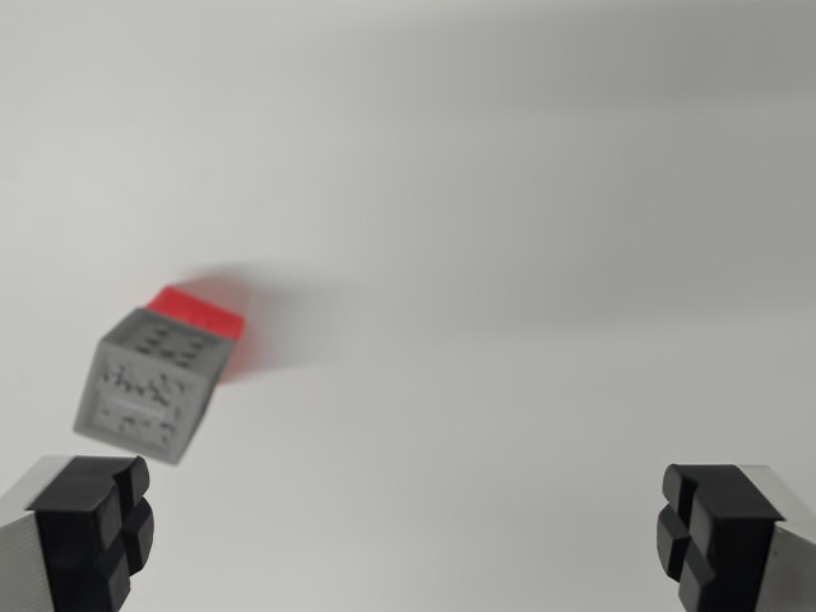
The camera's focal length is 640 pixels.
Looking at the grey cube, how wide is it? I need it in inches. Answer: About 2.3 in across.
